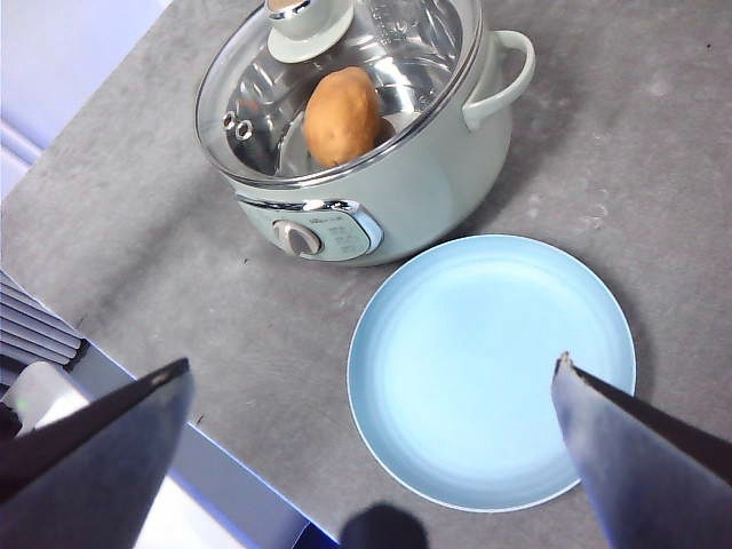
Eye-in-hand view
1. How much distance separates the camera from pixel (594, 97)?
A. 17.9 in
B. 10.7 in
A
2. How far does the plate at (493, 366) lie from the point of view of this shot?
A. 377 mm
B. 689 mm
A
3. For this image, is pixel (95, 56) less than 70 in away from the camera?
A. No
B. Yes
B
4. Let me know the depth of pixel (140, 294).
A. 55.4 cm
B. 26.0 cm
A
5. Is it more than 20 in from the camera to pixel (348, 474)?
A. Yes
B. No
B
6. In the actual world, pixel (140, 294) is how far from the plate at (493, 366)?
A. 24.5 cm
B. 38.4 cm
B
